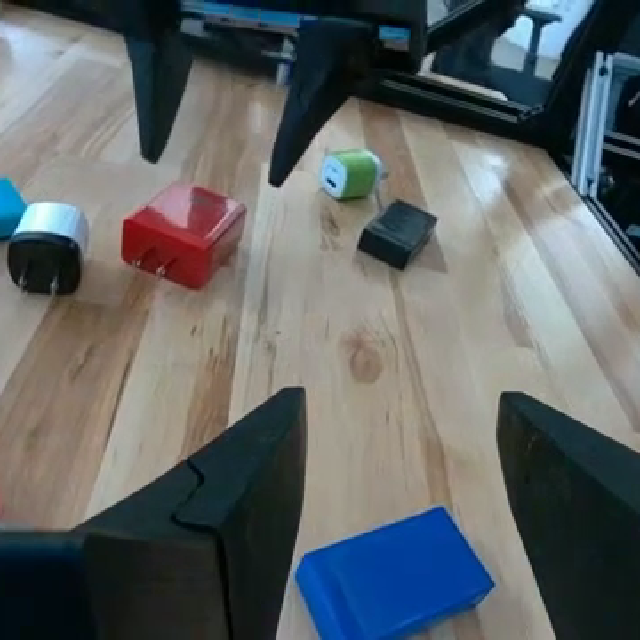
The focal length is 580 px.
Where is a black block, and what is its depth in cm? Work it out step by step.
Pixel: (399, 232)
Opposite edges: (374, 221), (423, 245)
Span in pixels = sqrt((423 - 374)**2 + (245 - 221)**2) = 55 px
Real span ~ 3.7 cm
Depth = focal length * real span / span in pixels = 580 * 3.7 / 55 = 39.0 cm
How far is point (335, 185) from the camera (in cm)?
42.1
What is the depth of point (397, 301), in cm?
35.1
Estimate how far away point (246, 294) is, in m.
0.314
